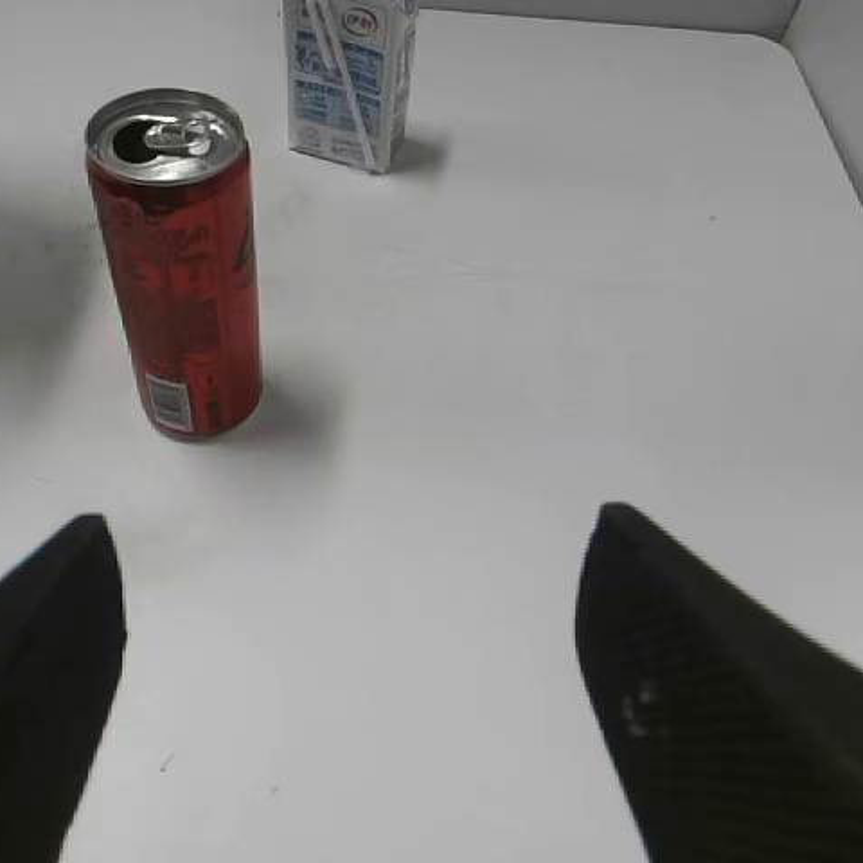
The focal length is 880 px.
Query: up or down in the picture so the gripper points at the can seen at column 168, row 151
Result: Up
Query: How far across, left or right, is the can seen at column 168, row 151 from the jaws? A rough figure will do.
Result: Left: 6 centimetres
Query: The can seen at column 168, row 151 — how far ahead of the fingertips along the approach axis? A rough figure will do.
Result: 20 centimetres
